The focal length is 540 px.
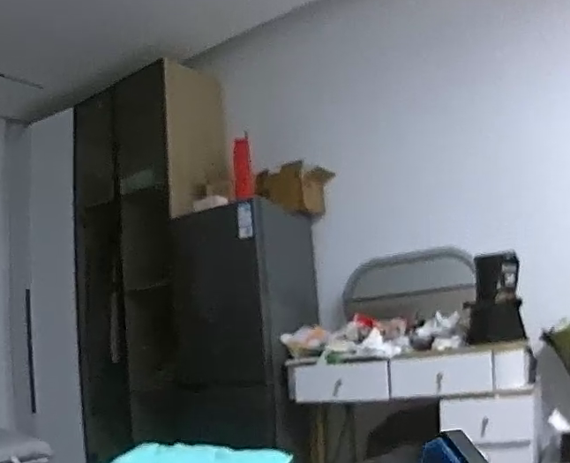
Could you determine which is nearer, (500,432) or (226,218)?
(500,432)

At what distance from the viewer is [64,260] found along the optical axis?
2.58 metres

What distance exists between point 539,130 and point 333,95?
3.105 ft

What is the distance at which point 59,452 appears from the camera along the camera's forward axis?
2.40 metres

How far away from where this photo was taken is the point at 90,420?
2.38 metres

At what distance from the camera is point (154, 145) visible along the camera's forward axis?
2.42 metres

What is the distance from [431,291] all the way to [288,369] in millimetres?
636

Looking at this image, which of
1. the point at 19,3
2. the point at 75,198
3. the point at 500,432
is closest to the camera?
the point at 500,432

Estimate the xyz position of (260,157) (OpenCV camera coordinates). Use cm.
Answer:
(-11.2, -35.6, 260.2)

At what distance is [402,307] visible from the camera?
2104 millimetres

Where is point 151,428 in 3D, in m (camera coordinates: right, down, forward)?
(-0.563, 0.852, 2.187)

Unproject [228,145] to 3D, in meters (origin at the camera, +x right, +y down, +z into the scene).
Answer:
(-0.275, -0.436, 2.706)

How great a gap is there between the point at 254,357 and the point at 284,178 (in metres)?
0.82

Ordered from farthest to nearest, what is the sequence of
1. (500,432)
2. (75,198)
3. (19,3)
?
(75,198), (19,3), (500,432)

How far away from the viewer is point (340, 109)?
241.8 centimetres

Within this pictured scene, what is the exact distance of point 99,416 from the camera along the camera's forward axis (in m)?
2.35

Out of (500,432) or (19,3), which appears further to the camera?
(19,3)

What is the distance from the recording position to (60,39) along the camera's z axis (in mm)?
2343

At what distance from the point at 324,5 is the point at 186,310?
63.39 inches

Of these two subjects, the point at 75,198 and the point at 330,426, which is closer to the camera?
the point at 330,426

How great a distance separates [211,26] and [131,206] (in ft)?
3.18

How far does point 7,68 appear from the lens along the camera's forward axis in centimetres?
244.7

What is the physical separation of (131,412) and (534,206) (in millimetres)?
1896
